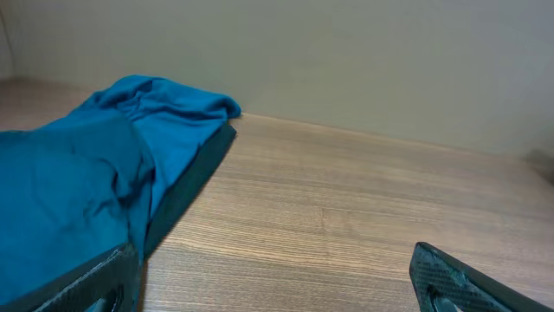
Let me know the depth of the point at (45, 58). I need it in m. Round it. ~0.56 meters.
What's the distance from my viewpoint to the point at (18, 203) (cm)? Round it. ~25 centimeters.
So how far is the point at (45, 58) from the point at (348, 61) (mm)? ~610 millimeters.
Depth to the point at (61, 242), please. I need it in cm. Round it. ~24 centimeters.
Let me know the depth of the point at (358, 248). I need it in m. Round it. ~0.34 meters.
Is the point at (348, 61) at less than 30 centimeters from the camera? Nope.
